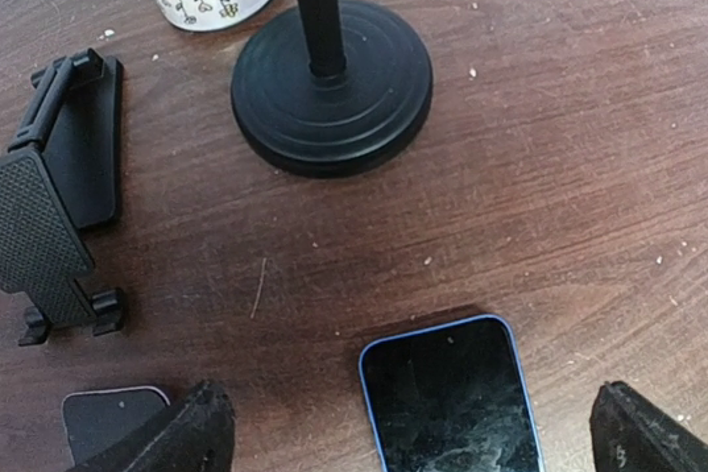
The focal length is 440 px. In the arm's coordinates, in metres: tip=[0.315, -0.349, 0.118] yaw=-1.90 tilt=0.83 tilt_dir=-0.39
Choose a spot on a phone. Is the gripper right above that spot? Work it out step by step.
Phone: at (444, 386)
Spot straight below the gripper: (397, 388)
Error right in the picture ~ 0.021 m
Error up in the picture ~ 0.001 m
Picture right, in the arm's axes = (cos(yaw), sin(yaw)) = (cos(-1.90), sin(-1.90)) = (-0.323, -0.946)
Picture up, in the arm's axes = (-sin(yaw), cos(yaw)) = (0.946, -0.323)
Move = error right * picture right + error up * picture up = 0.021 * (-0.323, -0.946) + 0.001 * (0.946, -0.323) = (-0.006, -0.020) m
Goal = tip + move = (0.315, -0.349) + (-0.006, -0.020) = (0.309, -0.369) m
Distance to move = sqrt((-0.006)**2 + (-0.020)**2) = 0.021 m
Lined up (within 0.02 m)? 0.021 >= 0.02, so no
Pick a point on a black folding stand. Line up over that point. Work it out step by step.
Black folding stand: at (52, 189)
Spot straight below the gripper: (397, 388)
Error right in the picture ~ -0.154 m
Error up in the picture ~ 0.067 m
Picture right, in the arm's axes = (cos(yaw), sin(yaw)) = (cos(-1.90), sin(-1.90)) = (-0.323, -0.946)
Picture up, in the arm's axes = (-sin(yaw), cos(yaw)) = (0.946, -0.323)
Move = error right * picture right + error up * picture up = -0.154 * (-0.323, -0.946) + 0.067 * (0.946, -0.323) = (0.113, 0.124) m
Goal = tip + move = (0.315, -0.349) + (0.113, 0.124) = (0.428, -0.225) m
Distance to move = sqrt(0.113**2 + 0.124**2) = 0.168 m
Lined up to begin with (within 0.02 m)? 0.168 >= 0.02, so no
